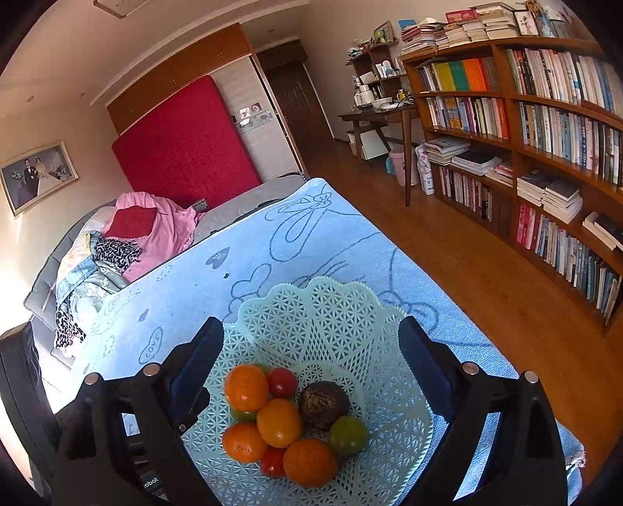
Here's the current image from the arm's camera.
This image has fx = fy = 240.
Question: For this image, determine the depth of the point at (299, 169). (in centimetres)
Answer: 337.7 cm

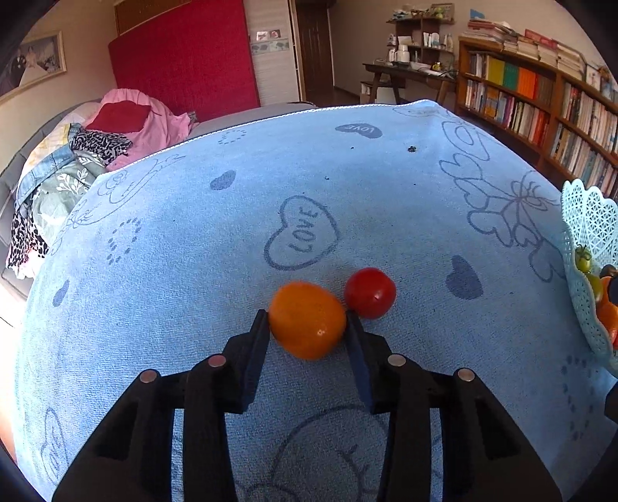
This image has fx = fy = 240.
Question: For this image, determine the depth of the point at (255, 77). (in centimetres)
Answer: 224.1 cm

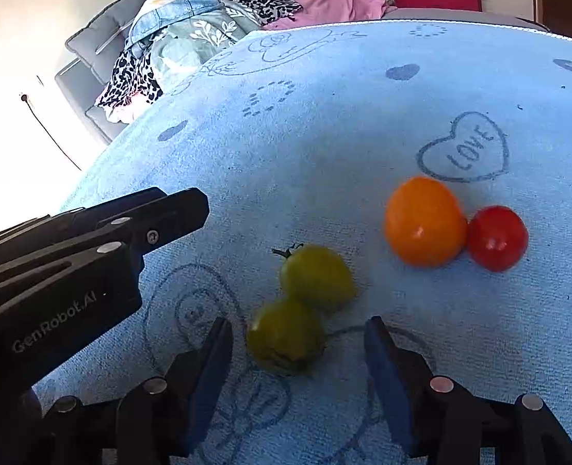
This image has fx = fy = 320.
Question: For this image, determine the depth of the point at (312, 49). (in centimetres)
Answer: 34.2 cm

